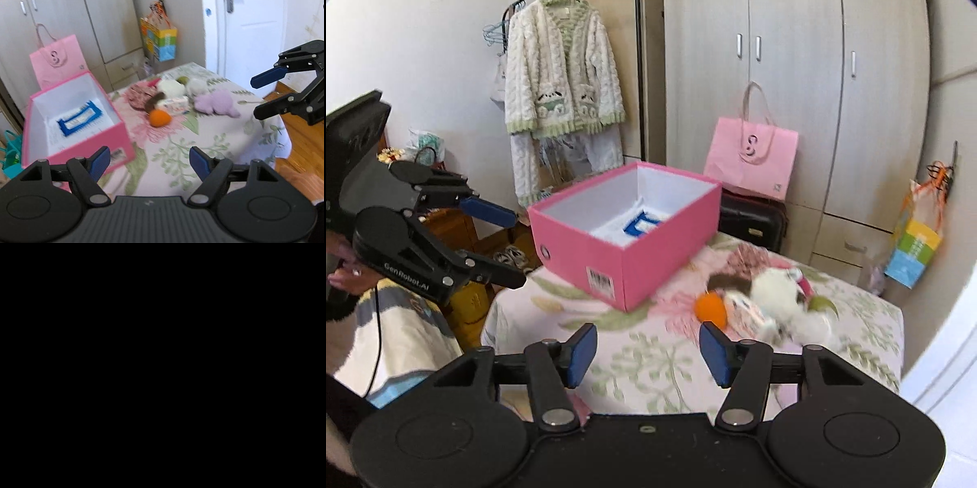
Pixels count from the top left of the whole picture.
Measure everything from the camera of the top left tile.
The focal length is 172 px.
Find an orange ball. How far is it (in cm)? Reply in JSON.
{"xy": [159, 118], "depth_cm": 39.7}
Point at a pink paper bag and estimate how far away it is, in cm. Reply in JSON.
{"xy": [58, 58], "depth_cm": 87.6}
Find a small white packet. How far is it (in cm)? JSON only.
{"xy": [174, 104], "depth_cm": 41.5}
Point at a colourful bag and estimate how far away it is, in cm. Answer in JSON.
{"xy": [159, 36], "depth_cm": 84.6}
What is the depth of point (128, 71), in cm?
133.9
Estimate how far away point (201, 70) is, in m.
0.600
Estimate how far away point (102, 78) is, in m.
1.229
